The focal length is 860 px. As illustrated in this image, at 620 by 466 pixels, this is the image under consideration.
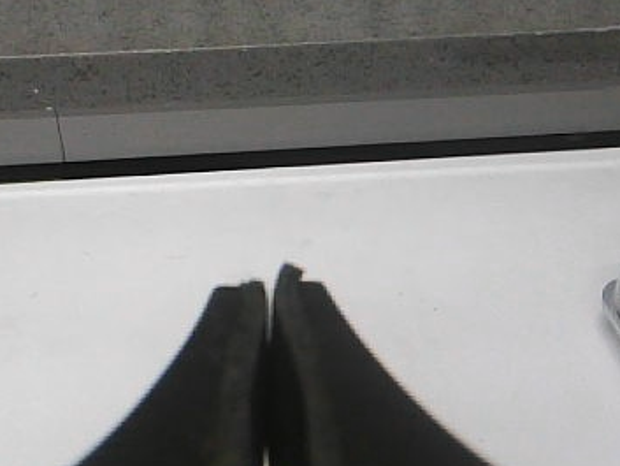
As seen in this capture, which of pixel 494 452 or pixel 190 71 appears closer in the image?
pixel 494 452

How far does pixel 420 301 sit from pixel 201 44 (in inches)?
8.29

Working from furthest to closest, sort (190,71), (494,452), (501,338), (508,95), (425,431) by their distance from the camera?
(508,95), (190,71), (501,338), (494,452), (425,431)

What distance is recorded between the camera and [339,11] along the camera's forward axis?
0.583 metres

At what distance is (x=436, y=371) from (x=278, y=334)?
1.169 feet

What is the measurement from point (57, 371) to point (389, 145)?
0.918ft

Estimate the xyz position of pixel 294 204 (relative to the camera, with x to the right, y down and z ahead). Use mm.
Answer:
(-10, -18, 568)

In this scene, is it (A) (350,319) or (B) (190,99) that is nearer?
(A) (350,319)

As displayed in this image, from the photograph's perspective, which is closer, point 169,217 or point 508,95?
point 169,217

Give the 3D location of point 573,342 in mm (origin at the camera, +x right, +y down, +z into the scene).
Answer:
(139, 56, 474)

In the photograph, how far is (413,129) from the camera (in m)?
0.603

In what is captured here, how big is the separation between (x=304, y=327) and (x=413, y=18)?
0.499 m

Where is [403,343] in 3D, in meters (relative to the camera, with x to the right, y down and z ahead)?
(0.049, 0.058, 0.472)

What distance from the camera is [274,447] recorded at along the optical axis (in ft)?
0.346

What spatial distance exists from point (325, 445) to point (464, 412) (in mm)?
369

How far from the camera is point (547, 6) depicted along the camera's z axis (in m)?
0.590

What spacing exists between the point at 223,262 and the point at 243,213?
5.0cm

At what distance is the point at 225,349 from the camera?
4.00 inches

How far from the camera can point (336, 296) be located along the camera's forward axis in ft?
1.636

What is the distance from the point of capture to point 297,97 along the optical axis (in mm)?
570

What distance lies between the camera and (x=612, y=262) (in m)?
0.525

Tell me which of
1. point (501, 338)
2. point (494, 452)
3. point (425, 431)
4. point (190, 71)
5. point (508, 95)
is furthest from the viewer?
point (508, 95)

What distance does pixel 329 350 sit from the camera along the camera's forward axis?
100 mm
